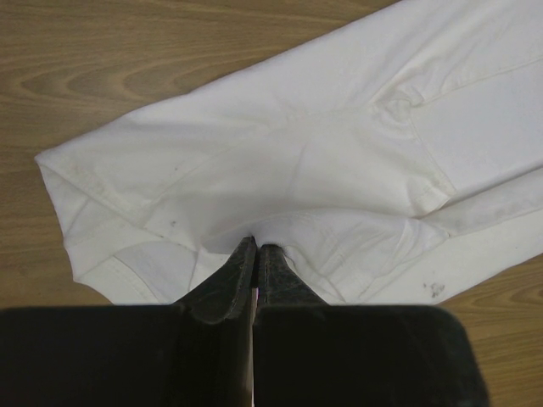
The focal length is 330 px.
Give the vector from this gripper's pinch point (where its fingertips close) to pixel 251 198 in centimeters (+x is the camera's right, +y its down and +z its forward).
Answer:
(-1.1, -2.4, 10.7)

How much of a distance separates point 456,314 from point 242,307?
33.1 cm

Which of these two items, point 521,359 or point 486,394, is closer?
point 486,394

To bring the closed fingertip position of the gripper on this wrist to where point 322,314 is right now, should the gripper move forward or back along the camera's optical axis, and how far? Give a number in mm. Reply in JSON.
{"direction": "back", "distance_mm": 116}

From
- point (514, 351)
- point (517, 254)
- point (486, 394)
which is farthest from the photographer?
point (514, 351)

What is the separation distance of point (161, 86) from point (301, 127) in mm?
104

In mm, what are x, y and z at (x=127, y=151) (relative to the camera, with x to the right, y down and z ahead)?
(-98, -39, 223)

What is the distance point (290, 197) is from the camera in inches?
10.30

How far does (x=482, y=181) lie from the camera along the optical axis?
29.5 centimetres

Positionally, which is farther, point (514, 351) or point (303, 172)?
point (514, 351)

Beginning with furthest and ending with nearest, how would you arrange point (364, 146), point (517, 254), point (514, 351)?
point (514, 351) > point (517, 254) > point (364, 146)

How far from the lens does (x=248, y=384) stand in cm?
8.6

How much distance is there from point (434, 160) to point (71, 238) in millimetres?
290

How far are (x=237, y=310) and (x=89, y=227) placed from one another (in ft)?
0.681

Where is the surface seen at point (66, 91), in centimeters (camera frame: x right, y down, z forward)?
(-13.9, -7.8, 22.0)

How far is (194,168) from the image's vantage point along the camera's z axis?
0.240 meters

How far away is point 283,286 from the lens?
0.090 meters

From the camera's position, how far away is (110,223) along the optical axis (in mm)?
241

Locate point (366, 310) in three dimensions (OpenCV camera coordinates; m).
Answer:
(0.010, 0.010, 0.034)

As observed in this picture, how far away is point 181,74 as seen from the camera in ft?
0.760

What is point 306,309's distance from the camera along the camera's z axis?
0.112ft

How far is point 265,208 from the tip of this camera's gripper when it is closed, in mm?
114

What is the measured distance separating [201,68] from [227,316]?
0.693ft

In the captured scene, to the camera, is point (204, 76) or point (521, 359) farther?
point (521, 359)

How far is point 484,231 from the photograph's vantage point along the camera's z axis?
1.006 ft

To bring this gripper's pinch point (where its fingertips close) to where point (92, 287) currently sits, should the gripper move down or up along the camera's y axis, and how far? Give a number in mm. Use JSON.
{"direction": "down", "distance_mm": 44}

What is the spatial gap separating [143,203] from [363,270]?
18.1 centimetres
